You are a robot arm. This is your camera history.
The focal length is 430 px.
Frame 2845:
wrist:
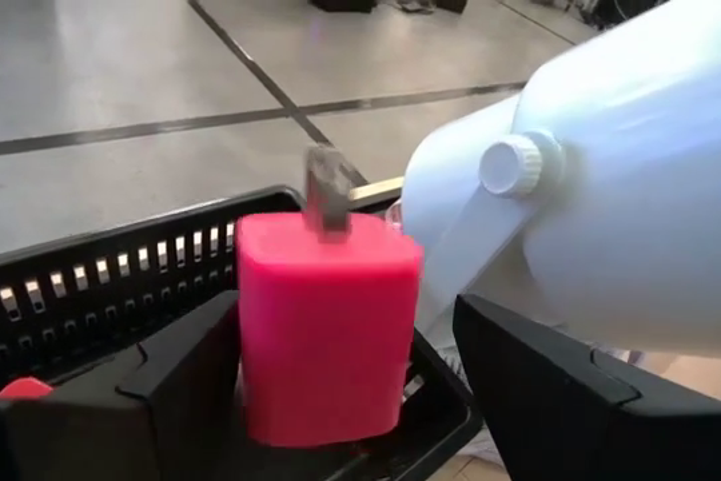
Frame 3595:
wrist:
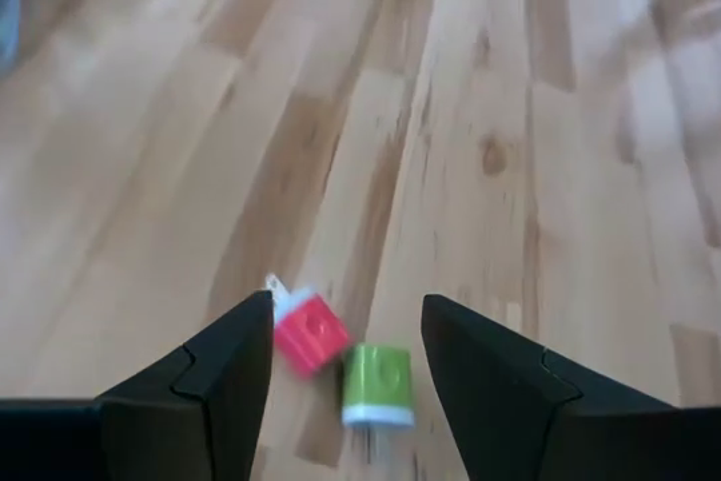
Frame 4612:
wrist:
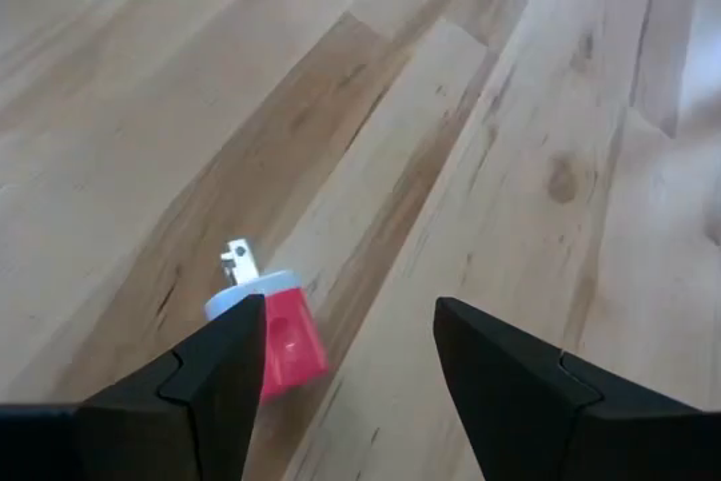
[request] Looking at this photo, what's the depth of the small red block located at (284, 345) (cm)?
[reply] About 13.6 centimetres.
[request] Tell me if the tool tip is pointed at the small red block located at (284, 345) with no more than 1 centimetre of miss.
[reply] nope
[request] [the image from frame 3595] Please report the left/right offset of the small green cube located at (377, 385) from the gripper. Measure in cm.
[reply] 2.1 centimetres right, roughly.
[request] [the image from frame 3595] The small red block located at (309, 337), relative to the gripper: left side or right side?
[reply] left
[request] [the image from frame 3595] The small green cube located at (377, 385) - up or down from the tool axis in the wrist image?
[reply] Down, in the camera frame.
